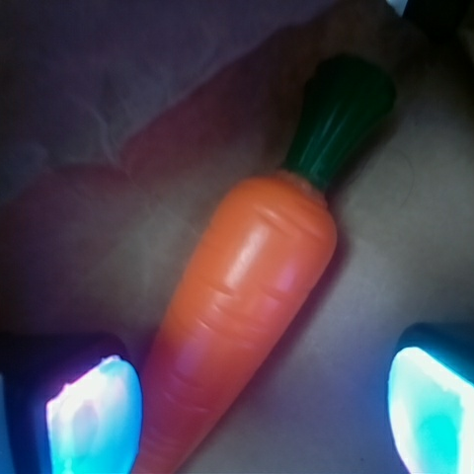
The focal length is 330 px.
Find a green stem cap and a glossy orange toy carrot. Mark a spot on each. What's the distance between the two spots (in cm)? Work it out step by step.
Green stem cap: at (350, 93), depth ~ 7.3 cm
Glossy orange toy carrot: at (264, 251), depth ~ 6.8 cm
Gap across the image ~ 4.1 cm
Depth gap = 7.3 - 6.8 = 0.5 cm
Straight-line distance = sqrt(gap across the image**2 + depth gap**2) = sqrt(4.1**2 + 0.5**2) = 4.1 cm
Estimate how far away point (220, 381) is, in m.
0.071
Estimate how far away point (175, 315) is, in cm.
7.4
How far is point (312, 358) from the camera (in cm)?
8.1
